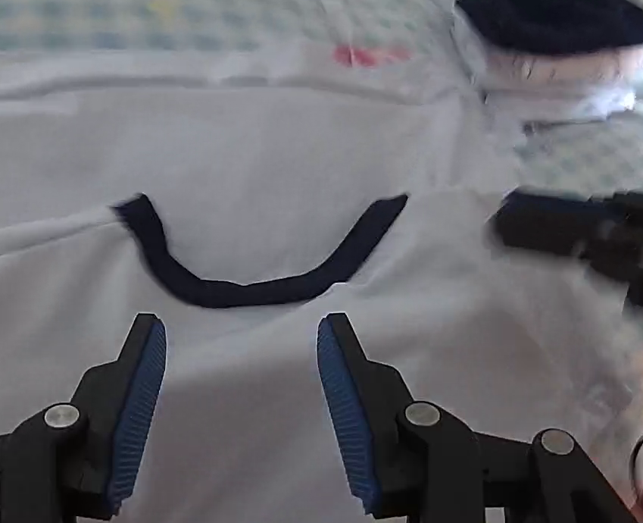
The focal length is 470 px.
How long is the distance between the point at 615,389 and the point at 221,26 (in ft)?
1.221

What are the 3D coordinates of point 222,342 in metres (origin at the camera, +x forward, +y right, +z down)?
(0.161, -0.034, 0.029)

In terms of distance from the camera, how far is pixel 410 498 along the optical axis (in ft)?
0.236

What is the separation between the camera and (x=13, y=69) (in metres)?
0.179

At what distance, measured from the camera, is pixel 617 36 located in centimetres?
35.1

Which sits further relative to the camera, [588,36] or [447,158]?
[588,36]

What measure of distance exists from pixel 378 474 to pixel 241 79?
0.712 feet

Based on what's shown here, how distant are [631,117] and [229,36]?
0.450 meters

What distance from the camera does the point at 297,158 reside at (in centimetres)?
22.9

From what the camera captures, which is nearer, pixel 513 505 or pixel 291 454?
pixel 513 505

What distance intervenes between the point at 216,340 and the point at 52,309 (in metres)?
0.059

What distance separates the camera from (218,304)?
172mm

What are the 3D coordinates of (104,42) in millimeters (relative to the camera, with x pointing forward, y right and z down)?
(215, -117, -120)

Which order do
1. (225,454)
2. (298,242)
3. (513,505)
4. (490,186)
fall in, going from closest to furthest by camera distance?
1. (513,505)
2. (225,454)
3. (298,242)
4. (490,186)

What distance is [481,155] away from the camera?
326mm

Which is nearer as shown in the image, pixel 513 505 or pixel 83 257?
pixel 513 505

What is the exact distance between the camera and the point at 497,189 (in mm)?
315

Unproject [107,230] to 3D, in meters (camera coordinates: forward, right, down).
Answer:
(0.161, -0.080, -0.010)

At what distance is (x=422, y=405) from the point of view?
3.38 inches

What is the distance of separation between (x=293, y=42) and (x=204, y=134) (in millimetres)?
121

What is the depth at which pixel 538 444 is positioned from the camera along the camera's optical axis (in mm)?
75

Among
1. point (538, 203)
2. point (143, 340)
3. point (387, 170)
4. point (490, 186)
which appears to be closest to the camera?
point (143, 340)

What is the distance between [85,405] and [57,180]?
0.122 meters
